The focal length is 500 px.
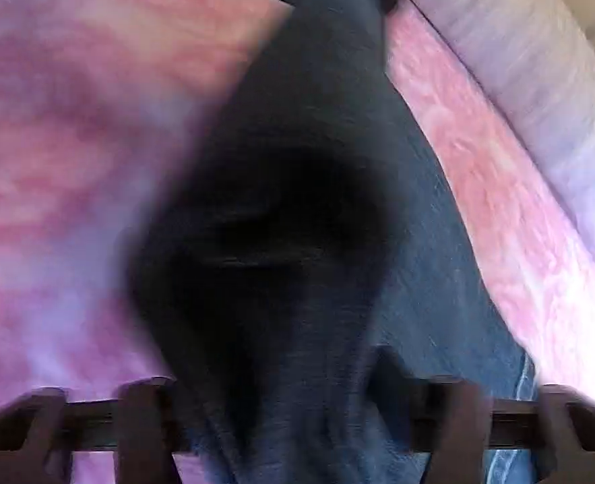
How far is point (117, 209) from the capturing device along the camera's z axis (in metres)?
0.169

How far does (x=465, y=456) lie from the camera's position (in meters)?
0.069

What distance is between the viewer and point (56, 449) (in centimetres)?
7.1

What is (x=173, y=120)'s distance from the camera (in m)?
0.199

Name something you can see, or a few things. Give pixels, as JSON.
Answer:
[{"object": "jeans", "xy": [335, 94]}]

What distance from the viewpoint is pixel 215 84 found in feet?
0.734

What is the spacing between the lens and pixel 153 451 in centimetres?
7.1
